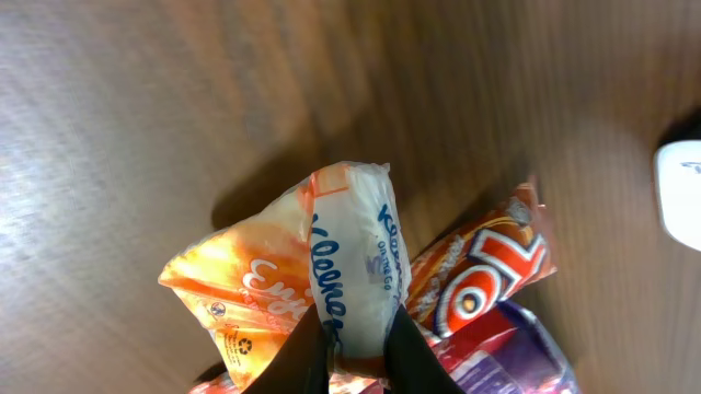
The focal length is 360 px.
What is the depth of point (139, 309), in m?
0.132
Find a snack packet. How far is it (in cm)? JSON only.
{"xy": [493, 257], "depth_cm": 14.2}
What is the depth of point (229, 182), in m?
0.125
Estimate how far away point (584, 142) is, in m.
0.176
